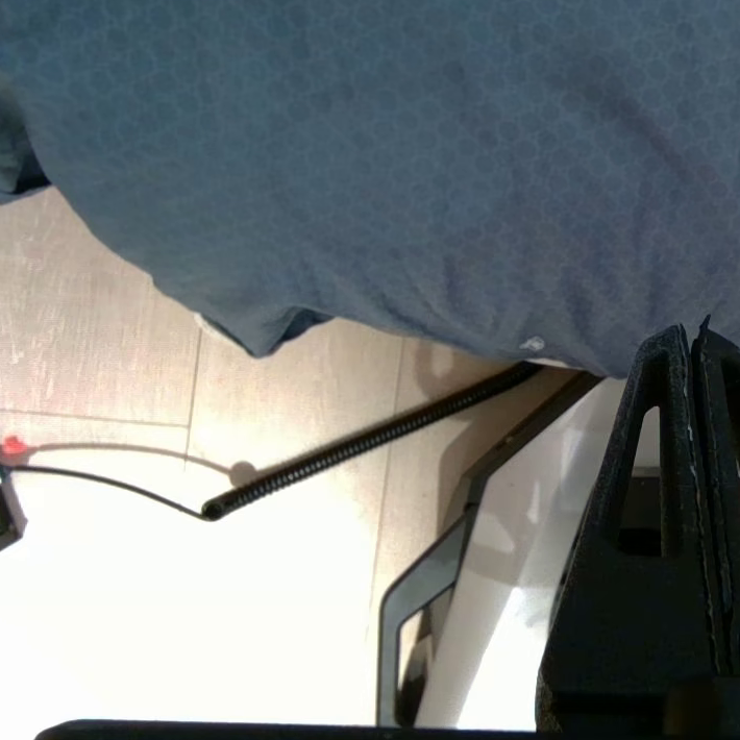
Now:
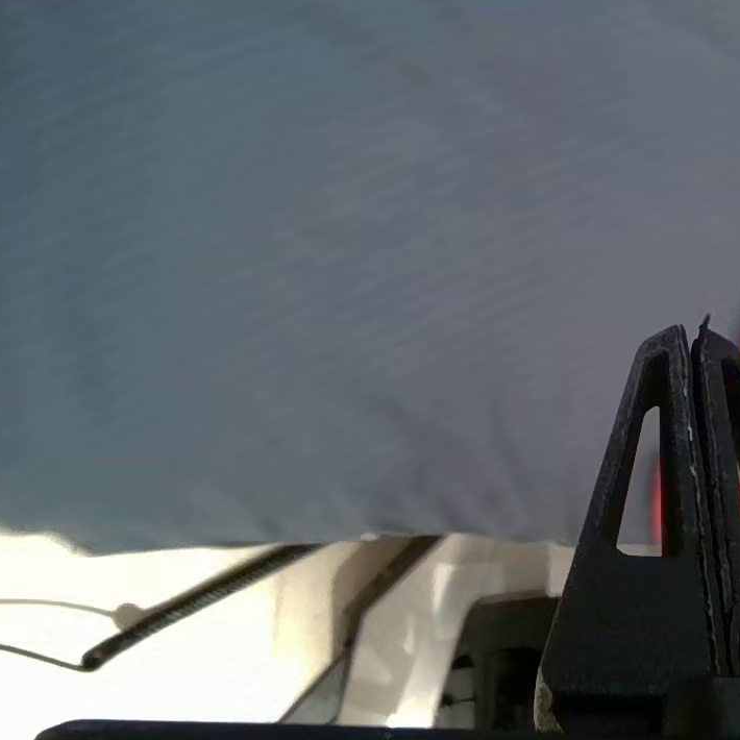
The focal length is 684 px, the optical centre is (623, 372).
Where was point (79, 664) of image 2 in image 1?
[201, 512]
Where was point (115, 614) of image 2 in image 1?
[231, 471]
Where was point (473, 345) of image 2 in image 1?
[730, 45]
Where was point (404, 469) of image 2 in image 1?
[627, 209]
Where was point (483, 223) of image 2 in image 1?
out of view
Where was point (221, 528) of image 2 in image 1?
[401, 281]
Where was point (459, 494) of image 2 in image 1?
[680, 257]
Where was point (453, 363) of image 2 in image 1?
[705, 66]
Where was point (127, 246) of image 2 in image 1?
out of view
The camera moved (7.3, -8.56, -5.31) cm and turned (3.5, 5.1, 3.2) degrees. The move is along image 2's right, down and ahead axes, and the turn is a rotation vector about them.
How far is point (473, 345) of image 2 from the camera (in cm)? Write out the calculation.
Match in image 1: (730, 45)
Lens distortion: small
Corrected for the turn = (730, 45) rotated by (-3.5, -5.1, -3.2) degrees = (650, 94)
Disparity in y = 94 - 345 = -251 px
Pixels from centre = 94 - 372 = -278 px
Depth = (focal length · move down - pixels from centre · move ahead) / disparity = (684 · (-8.56) - (-278) · (-5.31)) / (-251) = (-5855.04 - 1476.18) / (-251) = -7331.22 / (-251) = 29.2 cm
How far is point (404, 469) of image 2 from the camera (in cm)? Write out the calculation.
Match in image 1: (627, 209)
Lens distortion: small
Corrected for the turn = (627, 209) rotated by (-3.5, -5.1, -3.2) degrees = (558, 254)
Disparity in y = 254 - 469 = -215 px
Pixels from centre = 254 - 372 = -118 px
Depth = (focal length · move down - pixels from centre · move ahead) / disparity = (684 · (-8.56) - (-118) · (-5.31)) / (-215) = (-5855.04 - 626.58) / (-215) = -6481.62 / (-215) = 30.1 cm
